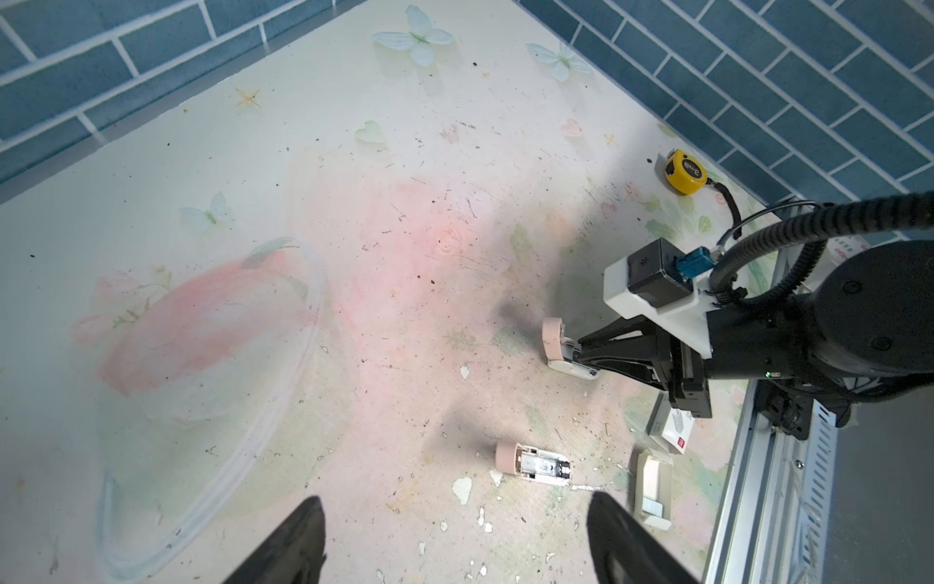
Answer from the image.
Query: After going 6 inches forward, am I still short of the red-marked sleeve at (675, 429)?
Result: Yes.
Query: Right or left: which way to slide the gripper toward the red-marked sleeve at (675, 429)? Reply in plain English.
Result: Relative to the end effector, the red-marked sleeve at (675, 429) falls on the right.
Query: How far is the staples at (653, 505) from my fingertips (inches)? Reply in plain English.
Result: The straight-line distance between the gripper tips and the staples at (653, 505) is 13.2 inches.
